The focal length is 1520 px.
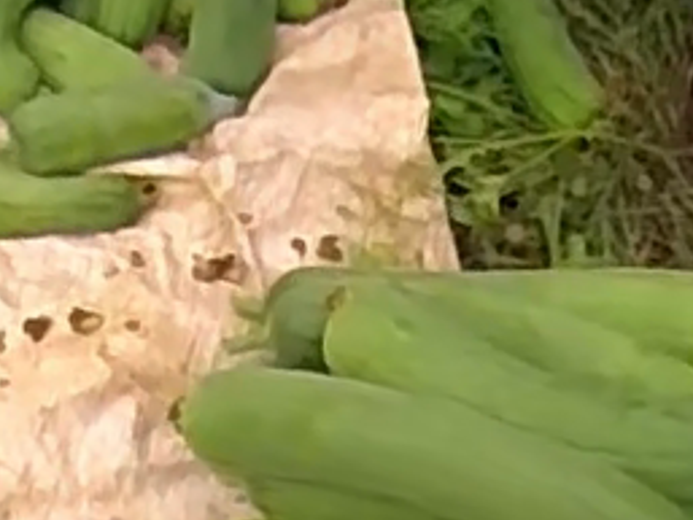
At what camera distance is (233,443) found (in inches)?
29.03

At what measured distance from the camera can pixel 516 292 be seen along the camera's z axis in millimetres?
868

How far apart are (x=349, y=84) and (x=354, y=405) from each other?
0.295m

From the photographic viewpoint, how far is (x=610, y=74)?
41.51 inches

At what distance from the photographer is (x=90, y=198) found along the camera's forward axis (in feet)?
3.150

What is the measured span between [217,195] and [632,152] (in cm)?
26.8

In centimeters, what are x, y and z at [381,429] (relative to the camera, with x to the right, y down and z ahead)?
(1.6, 7.9, 71.8)

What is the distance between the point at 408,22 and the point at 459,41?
0.130 ft

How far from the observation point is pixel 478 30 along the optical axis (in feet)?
3.378

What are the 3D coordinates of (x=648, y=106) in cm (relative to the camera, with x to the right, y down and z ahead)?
(20.4, -10.5, 104.3)

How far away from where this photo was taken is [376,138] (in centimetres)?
93.3

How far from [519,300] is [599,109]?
0.178m

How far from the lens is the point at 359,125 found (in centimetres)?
93.4

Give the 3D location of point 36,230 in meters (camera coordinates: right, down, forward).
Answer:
(-0.196, -0.019, 0.951)

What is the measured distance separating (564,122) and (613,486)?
1.099ft

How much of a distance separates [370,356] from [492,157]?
25.0cm

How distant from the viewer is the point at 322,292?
0.849 m

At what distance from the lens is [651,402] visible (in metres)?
0.768
